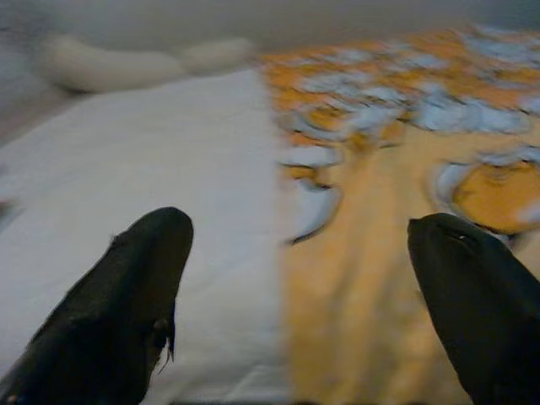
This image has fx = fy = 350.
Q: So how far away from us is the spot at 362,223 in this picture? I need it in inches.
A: 14 in
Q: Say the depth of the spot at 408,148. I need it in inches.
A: 19 in
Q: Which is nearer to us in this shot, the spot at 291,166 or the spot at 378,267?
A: the spot at 378,267
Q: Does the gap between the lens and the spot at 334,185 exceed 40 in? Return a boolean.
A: false
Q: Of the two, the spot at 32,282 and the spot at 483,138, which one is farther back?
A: the spot at 483,138
